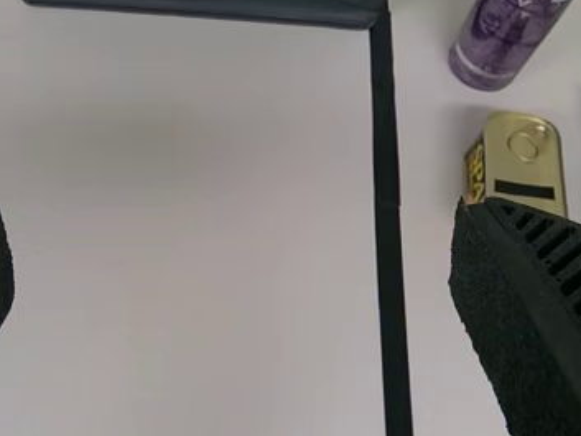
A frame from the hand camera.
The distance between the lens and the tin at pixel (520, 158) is 450 millimetres.
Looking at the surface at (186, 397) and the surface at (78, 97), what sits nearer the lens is the surface at (186, 397).
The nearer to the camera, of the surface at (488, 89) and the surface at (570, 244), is the surface at (570, 244).
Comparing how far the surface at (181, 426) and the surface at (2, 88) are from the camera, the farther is the surface at (2, 88).
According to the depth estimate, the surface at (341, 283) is 454 millimetres from the camera.
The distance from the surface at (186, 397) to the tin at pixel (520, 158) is 276 millimetres.
